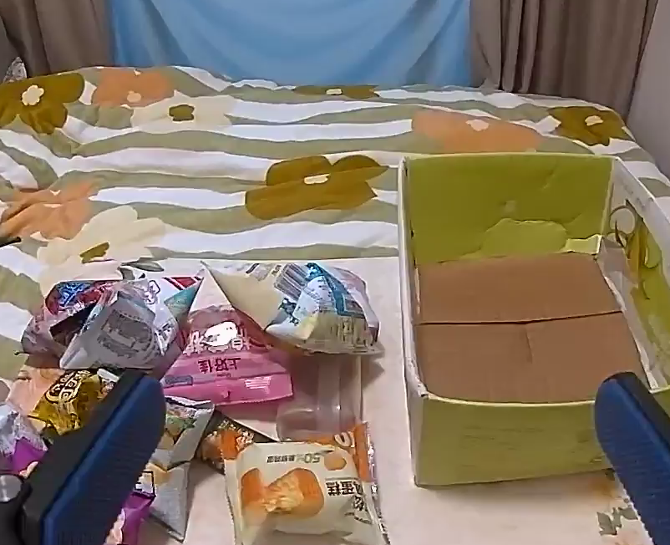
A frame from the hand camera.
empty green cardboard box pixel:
542,297
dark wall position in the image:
Can't see any dark wall.
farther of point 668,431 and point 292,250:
Point 292,250.
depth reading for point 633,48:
1.283 m.
